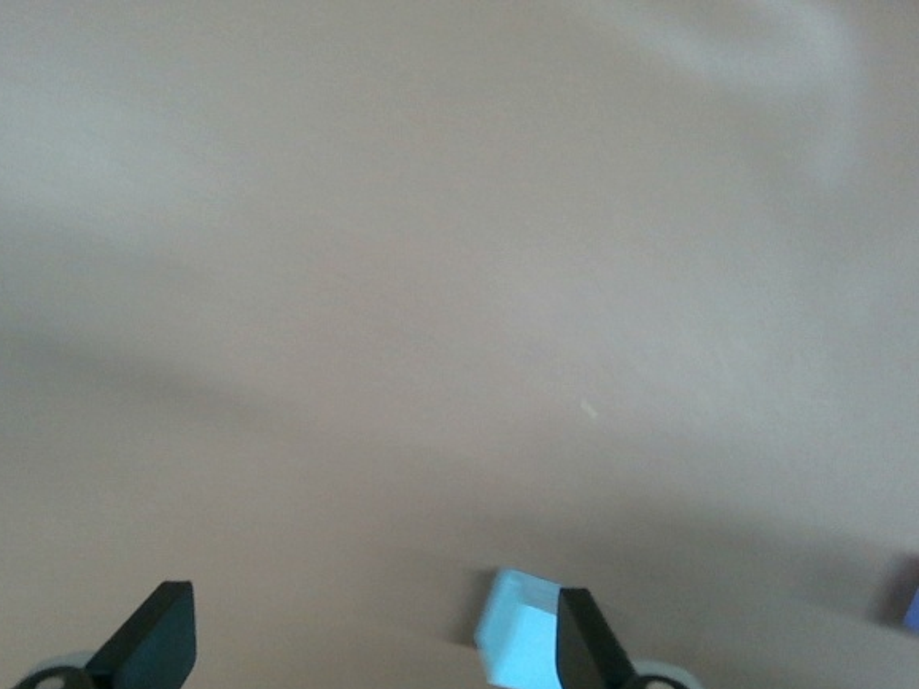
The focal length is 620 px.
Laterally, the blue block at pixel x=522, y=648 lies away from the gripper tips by 8.2cm to the right.
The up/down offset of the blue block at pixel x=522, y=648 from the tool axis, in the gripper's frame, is 13.3cm down.
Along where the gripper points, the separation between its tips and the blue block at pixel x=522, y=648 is 23.6cm.
